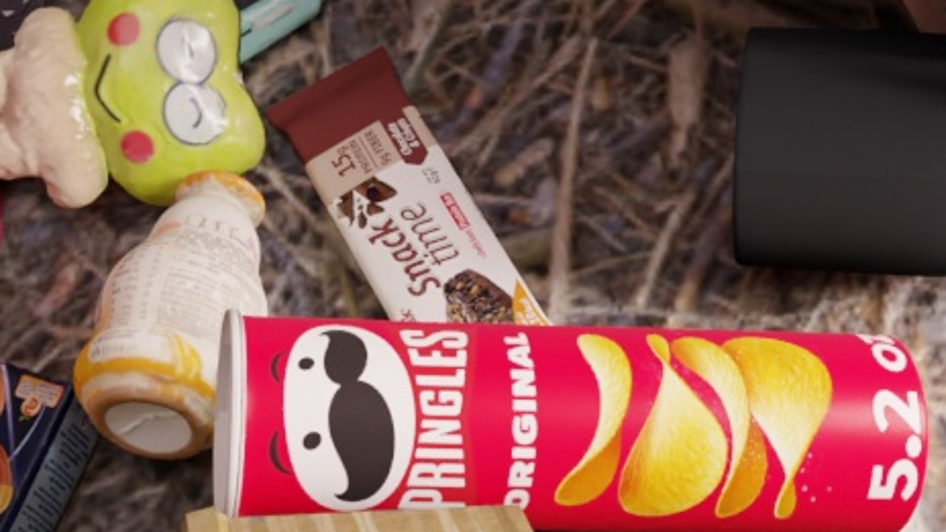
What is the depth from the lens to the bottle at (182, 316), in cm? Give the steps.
Edges: (238, 176), (120, 447)
Physical size across the line of sight ~ 11.0 cm
Apparent size = sqrt((238 - 120)**2 + (447 - 176)**2) = 296 px
Focal length ~ 1870 px
Depth = focal length * physical size / apparent size = 1870 * 11.0 / 296 = 69.5 cm
